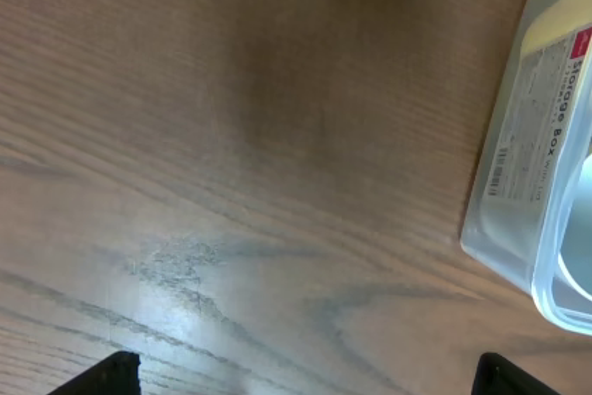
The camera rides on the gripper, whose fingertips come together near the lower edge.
The printed label at (539, 108): lateral and vertical shift needed to align the TCP?
Answer: 4.3 in to the right and 1.0 in up.
Please report the distance between the lens and the printed label at (539, 108).
Answer: Estimated at 8.2 in.
